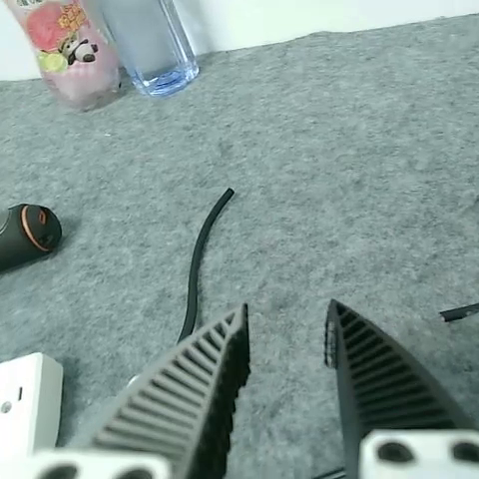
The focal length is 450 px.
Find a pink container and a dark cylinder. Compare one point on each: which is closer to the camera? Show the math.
Pink container: pixel (71, 45), depth ≈ 37.7 cm
Dark cylinder: pixel (11, 240), depth ≈ 28.0 cm
Comparison: 28.0 < 37.7
Answer: dark cylinder
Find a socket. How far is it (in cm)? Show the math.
Location: (17, 409)
Edge pixels: (15, 457), (23, 357)
Apparent size = √((23 − 15)² + (457 − 357)²) = 100 px
Physical size ≈ 4.6 cm
Depth = focal length × physical size / apparent size = 450 × 4.6 / 100 = 20.7 cm
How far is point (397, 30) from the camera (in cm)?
39.7
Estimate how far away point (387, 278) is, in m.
0.23
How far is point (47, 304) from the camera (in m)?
0.27
